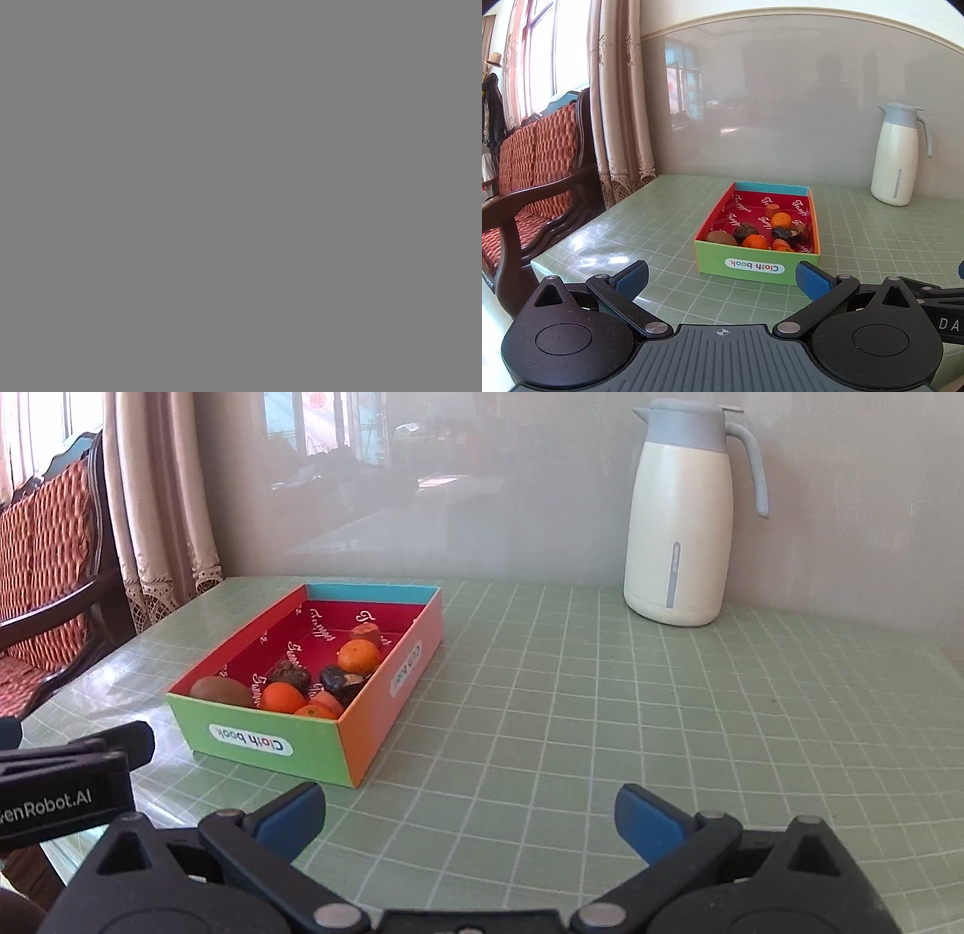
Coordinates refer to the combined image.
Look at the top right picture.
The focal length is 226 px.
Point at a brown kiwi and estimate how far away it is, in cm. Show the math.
Pixel: (721, 238)
Endpoints: (706, 235), (735, 239)
Span in pixels = sqrt((735 - 706)**2 + (239 - 235)**2) = 29 px
Physical span ~ 4.1 cm
Depth = focal length * physical span / span in pixels = 226 * 4.1 / 29 = 32.0 cm
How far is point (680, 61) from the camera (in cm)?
60.1
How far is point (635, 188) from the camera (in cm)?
76.8
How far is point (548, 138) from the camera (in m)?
0.76
